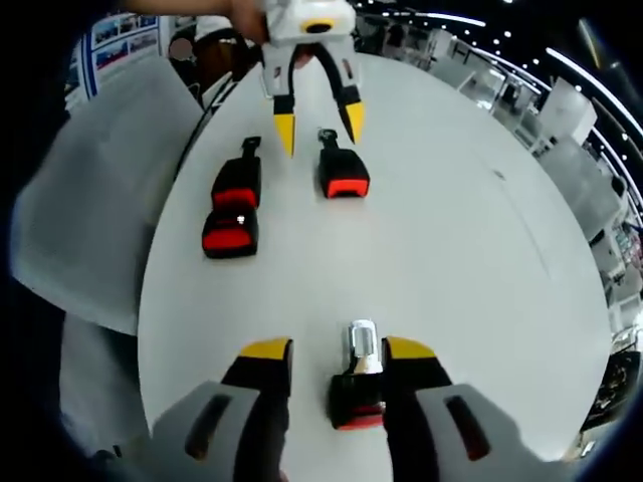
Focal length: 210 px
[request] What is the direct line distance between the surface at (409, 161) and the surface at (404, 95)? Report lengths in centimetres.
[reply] 41 centimetres
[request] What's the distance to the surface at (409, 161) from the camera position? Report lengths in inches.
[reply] 12 inches
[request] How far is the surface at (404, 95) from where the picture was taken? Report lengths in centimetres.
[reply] 51 centimetres
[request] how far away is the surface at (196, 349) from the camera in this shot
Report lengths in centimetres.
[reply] 14 centimetres
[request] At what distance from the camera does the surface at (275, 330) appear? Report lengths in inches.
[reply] 6 inches
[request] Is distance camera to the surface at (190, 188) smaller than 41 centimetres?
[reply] yes
